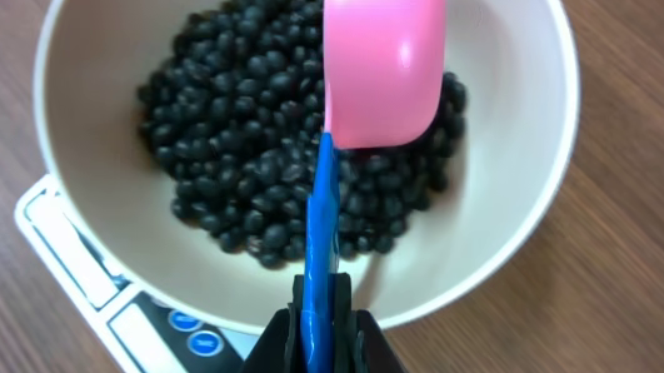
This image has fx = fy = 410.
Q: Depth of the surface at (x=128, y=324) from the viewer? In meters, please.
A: Close to 0.188 m.
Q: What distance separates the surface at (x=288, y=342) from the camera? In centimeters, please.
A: 7.6 cm.
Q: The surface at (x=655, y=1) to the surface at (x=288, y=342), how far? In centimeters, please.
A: 30.7 cm or so.
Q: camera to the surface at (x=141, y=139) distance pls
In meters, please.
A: 0.161 m or so.
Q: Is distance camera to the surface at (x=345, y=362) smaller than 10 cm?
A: Yes
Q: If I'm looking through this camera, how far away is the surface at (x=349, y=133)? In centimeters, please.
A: Maybe 13.2 cm.
